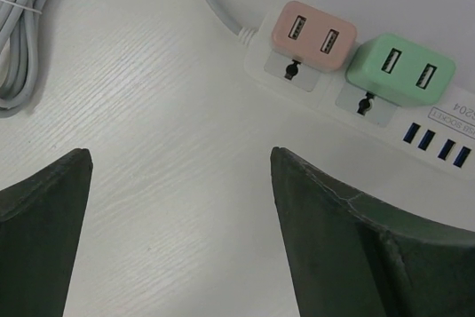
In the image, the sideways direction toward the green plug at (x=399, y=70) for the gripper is right.
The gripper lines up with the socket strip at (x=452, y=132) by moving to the right.
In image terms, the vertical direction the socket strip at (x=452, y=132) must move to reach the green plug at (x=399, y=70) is up.
